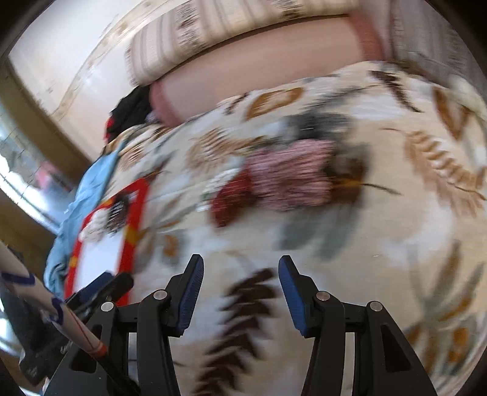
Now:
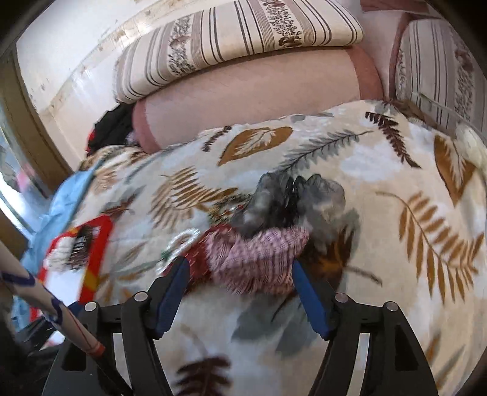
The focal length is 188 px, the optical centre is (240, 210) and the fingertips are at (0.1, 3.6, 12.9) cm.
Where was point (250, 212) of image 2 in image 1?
[281, 144]
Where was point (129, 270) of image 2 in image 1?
[169, 219]
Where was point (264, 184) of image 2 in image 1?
[289, 123]
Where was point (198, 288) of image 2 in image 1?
[240, 215]
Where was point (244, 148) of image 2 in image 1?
[265, 107]
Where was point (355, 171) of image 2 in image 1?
[363, 115]
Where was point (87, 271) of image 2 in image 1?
[127, 229]
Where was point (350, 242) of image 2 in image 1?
[364, 164]
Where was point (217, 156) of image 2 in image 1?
[241, 116]
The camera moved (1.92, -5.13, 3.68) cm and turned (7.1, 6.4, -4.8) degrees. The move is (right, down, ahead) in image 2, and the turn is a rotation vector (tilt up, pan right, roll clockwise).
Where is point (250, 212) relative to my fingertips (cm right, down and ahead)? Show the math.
Match in image 1: (281, 144)
Lens distortion: too large to triangulate
Depth by eye ≈ 18.8 cm
Right of the camera = (x - centre x) × depth / focal length = (250 - 240) × 18.8 / 188 = 1.0 cm
Down from the camera = (y - centre y) × depth / focal length = (212 - 210) × 18.8 / 188 = 0.2 cm
From the fingertips = (right, down, depth) - fingertips = (1.0, 0.2, 18.8) - (0.1, 3.6, 12.9) = (0.9, -3.4, 5.9) cm
Between the fingers? no
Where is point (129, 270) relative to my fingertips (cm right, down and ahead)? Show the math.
Match in image 1: (169, 219)
Lens distortion: too large to triangulate
Depth by eye ≈ 22.6 cm
Right of the camera ≈ -16.0 cm
Down from the camera ≈ 8.6 cm
From the fingertips = (right, down, depth) - fingertips = (-16.0, 8.6, 22.6) - (0.1, 3.6, 12.9) = (-16.1, 5.0, 9.7) cm
Between the fingers? no
